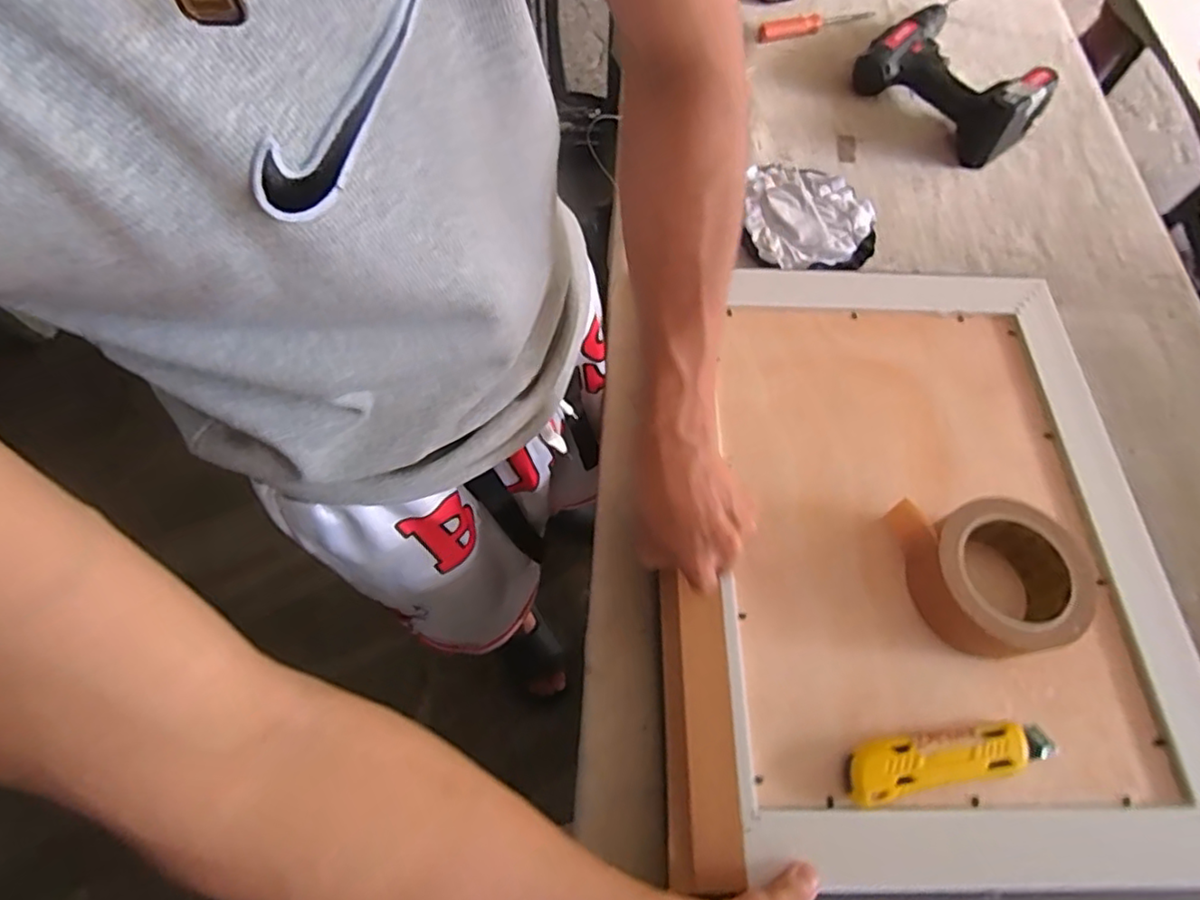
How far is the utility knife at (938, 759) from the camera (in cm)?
41.2
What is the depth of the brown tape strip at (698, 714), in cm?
42.5
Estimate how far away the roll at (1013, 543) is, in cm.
45.6
